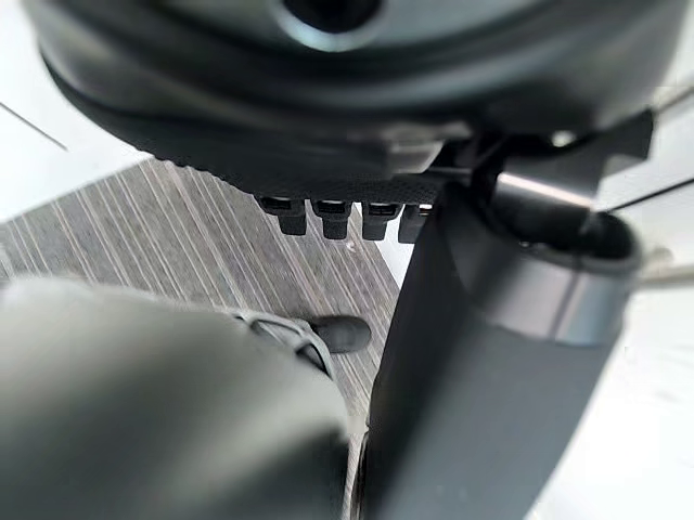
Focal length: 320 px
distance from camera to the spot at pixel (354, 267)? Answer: 65.0 centimetres.
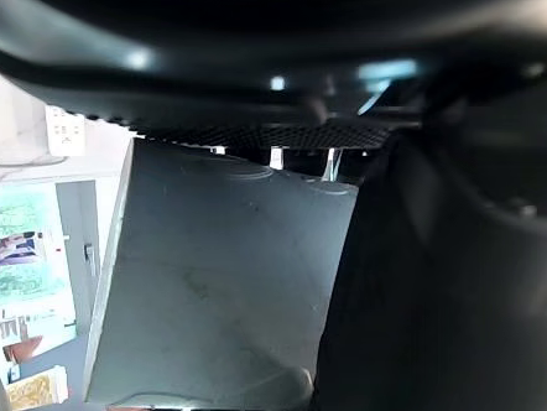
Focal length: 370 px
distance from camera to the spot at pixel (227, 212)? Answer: 8.6 centimetres.
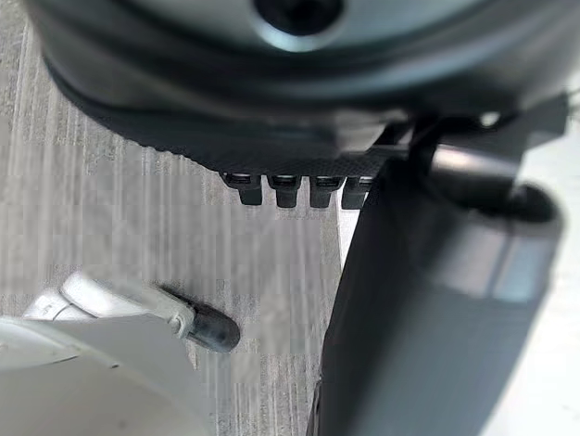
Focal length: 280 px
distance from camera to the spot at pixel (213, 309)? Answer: 57.5 centimetres.
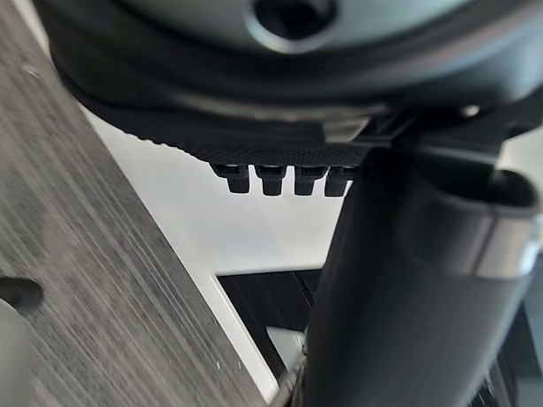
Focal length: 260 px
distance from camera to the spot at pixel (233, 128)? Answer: 6.2 centimetres.
